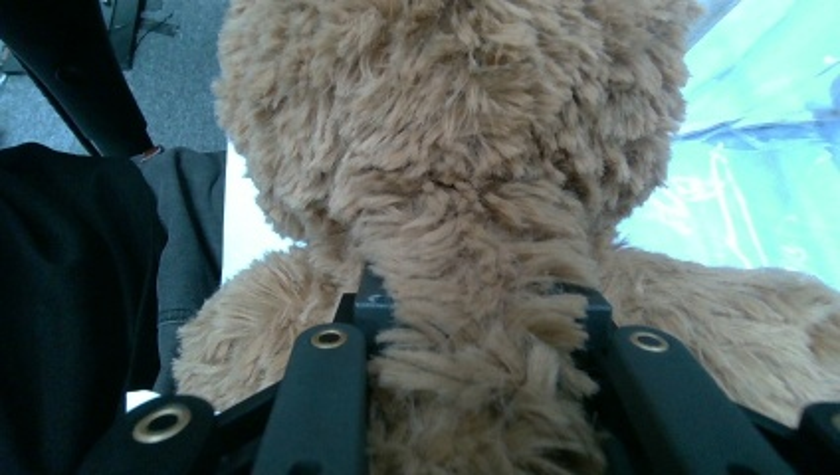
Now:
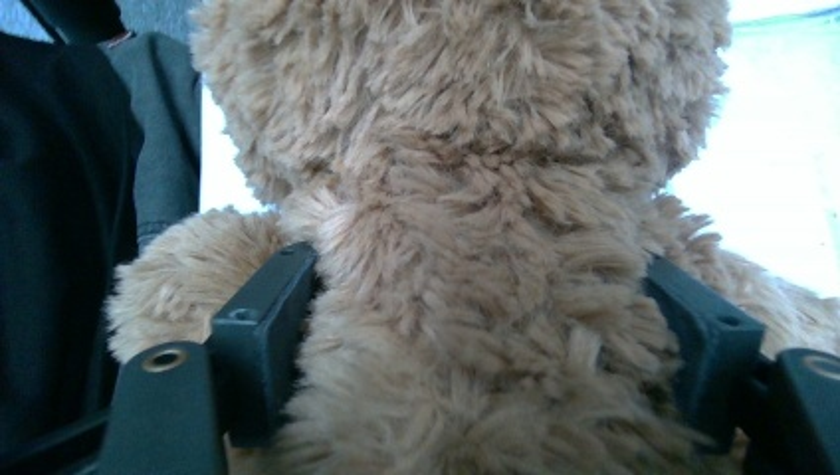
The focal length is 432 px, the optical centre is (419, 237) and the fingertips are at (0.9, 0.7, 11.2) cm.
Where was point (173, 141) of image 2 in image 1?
[192, 239]
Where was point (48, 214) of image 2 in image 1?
[86, 309]
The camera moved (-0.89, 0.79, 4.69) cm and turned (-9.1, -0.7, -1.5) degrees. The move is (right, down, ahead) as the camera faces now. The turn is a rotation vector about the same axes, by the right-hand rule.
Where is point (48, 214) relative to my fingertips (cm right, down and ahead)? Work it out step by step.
Same point in image 1: (86, 309)
Lens distortion: small
Without the rotation = (86, 309) rotated by (9.1, 0.7, 1.5) degrees = (97, 231)
Parallax in x = 97 - 48 = 49 px
Pixels from centre = 97 - 419 = -322 px
Depth = (focal length * move right - pixels from centre * move ahead) / parallax = (432 * (-0.89) - (-322) * 4.69) / 49 = (-384.48 - (-1510.18)) / 49 = 1125.7 / 49 = 23.0 cm
Right of the camera ≈ -20.0 cm
Down from the camera ≈ -1.2 cm
From the fingertips = (right, down, depth) - fingertips = (-20.0, -1.2, 23.0) - (0.9, 0.7, 11.2) = (-20.9, -1.9, 11.8) cm
Between the fingers? no
